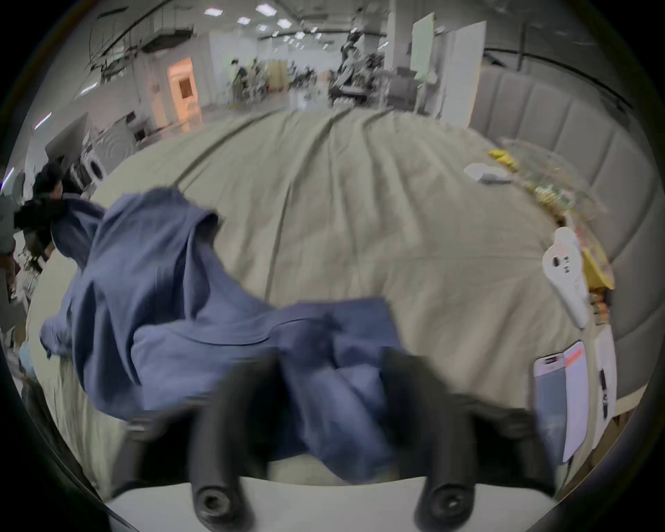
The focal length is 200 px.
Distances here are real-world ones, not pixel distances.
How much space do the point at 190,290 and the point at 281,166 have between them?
0.748 ft

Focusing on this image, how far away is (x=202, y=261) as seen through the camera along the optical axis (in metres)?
0.210

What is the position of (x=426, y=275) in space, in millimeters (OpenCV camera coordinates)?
(89, 9, 172)

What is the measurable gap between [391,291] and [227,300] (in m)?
0.168

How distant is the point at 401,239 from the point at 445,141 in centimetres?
45.2

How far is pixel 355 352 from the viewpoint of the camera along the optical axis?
0.519 feet

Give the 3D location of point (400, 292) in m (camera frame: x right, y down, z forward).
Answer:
(0.058, 0.022, 0.162)

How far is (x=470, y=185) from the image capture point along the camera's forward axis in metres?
0.279

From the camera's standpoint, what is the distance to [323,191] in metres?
0.242

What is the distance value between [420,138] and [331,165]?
0.307 meters

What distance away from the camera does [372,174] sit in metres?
0.272

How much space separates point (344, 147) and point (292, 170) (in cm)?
12.8

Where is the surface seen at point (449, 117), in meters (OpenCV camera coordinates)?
(1.634, -2.072, 1.902)

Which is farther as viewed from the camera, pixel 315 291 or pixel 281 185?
pixel 281 185

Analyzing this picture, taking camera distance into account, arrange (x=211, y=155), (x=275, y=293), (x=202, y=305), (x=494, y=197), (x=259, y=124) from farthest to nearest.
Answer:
1. (x=259, y=124)
2. (x=211, y=155)
3. (x=494, y=197)
4. (x=202, y=305)
5. (x=275, y=293)

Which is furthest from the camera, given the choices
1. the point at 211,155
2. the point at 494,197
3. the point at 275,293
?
the point at 211,155

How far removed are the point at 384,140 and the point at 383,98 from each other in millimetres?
3710

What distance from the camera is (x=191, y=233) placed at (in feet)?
0.716

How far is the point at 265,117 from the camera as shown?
51.2 cm

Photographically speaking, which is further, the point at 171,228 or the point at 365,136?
the point at 365,136

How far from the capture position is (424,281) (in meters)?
0.168

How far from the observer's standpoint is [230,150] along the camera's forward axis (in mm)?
343

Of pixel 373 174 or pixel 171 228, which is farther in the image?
pixel 373 174
